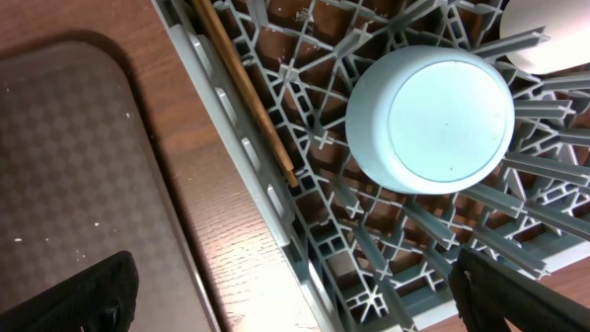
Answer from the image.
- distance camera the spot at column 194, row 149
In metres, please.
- 0.306 metres.
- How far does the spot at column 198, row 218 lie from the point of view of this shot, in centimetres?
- 31.8 centimetres.
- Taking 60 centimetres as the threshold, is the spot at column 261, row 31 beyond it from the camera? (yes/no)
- No.
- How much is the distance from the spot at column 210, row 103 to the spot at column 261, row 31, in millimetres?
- 120 millimetres.
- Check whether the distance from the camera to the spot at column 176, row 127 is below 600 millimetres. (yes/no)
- Yes.
